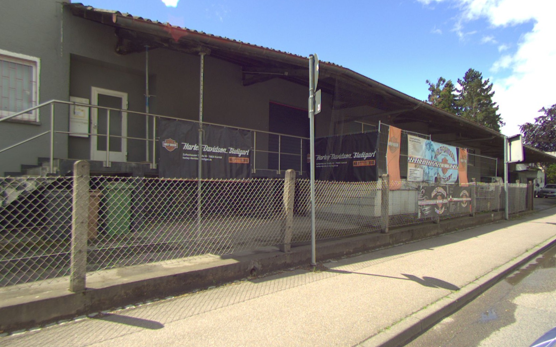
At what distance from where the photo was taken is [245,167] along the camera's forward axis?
9.40 m

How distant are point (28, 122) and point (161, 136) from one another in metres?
2.83

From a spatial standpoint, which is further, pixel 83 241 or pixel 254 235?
pixel 254 235

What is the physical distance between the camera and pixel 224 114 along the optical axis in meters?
11.0

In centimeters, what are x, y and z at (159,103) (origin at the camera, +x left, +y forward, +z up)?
(332, 945, 187)

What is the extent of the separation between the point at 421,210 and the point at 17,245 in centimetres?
858

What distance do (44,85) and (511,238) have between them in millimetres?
11905

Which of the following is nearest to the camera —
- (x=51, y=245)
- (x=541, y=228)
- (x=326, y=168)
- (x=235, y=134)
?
(x=51, y=245)

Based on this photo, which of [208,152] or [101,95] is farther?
[101,95]

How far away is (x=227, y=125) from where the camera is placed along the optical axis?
29.6 ft

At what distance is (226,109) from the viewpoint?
11076 mm

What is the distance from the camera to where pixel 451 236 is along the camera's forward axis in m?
9.06

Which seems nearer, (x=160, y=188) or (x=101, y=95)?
(x=160, y=188)

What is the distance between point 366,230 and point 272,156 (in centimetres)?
532

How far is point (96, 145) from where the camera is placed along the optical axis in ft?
28.5

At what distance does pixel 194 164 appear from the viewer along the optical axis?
27.1ft

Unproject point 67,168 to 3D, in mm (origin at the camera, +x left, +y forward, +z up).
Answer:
(4019, 6344, 87)

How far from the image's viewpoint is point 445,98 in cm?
6605

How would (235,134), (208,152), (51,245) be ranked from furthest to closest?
(235,134)
(208,152)
(51,245)

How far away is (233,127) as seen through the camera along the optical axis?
30.0 ft

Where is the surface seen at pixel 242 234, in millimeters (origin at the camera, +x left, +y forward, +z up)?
(777, 7380, -1268)

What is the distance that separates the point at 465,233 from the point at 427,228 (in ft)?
4.87

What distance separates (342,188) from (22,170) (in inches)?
320
